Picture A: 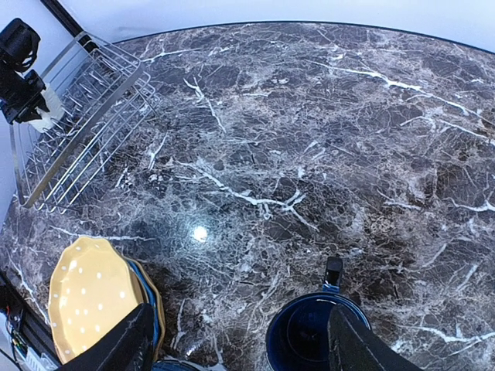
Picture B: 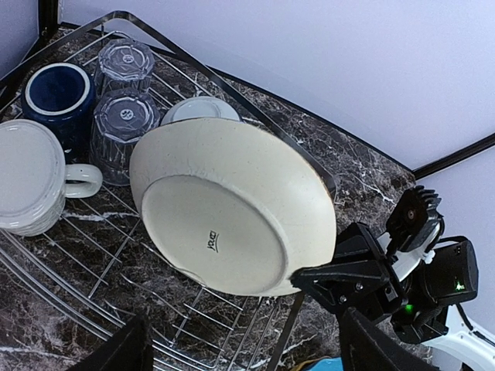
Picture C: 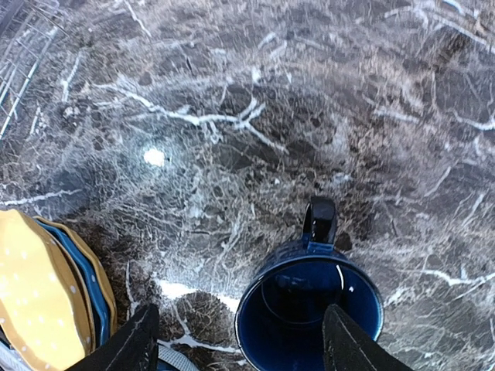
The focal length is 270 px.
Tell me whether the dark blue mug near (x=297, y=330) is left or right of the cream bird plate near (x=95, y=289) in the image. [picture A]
right
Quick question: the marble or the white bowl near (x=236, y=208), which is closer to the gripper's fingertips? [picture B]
the white bowl
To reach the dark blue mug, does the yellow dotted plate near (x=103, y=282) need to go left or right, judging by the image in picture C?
right
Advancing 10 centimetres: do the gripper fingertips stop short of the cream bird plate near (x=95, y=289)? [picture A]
yes
